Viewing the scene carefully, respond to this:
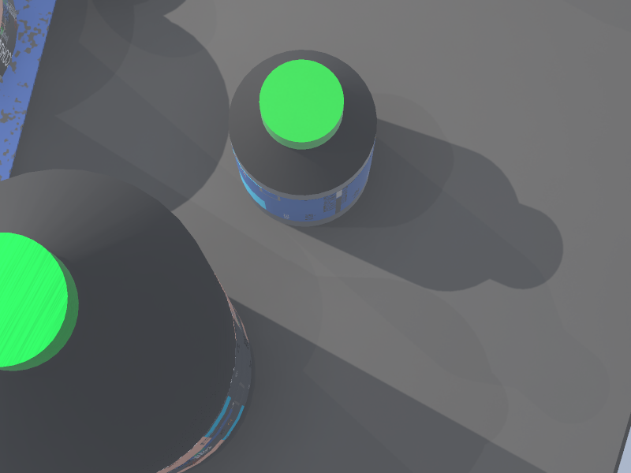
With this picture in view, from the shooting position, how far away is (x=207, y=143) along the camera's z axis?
26.22 inches

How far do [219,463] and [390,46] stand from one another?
0.193 metres

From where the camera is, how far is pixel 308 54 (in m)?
0.585

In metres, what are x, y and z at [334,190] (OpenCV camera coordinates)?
(0.007, -0.017, 0.586)

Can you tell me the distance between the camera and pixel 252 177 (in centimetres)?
58.8

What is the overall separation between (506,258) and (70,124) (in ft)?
0.640

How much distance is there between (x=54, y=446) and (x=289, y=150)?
19.7 centimetres

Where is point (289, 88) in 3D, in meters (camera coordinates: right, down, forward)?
(-0.009, -0.052, 0.551)

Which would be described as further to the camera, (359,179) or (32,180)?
(359,179)

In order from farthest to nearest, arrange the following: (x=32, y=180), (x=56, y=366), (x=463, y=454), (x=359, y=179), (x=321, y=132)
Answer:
1. (x=463, y=454)
2. (x=359, y=179)
3. (x=321, y=132)
4. (x=32, y=180)
5. (x=56, y=366)

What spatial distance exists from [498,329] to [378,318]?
50 mm

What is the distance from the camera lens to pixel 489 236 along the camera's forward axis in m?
0.660

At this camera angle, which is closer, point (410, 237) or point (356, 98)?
point (356, 98)

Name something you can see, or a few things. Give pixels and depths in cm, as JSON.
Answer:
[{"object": "bottle", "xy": [303, 136], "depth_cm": 54.8}]

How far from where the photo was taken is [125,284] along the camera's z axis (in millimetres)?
386

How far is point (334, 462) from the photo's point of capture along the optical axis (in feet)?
2.123

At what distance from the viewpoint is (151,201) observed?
1.392ft

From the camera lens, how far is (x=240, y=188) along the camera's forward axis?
0.663 meters
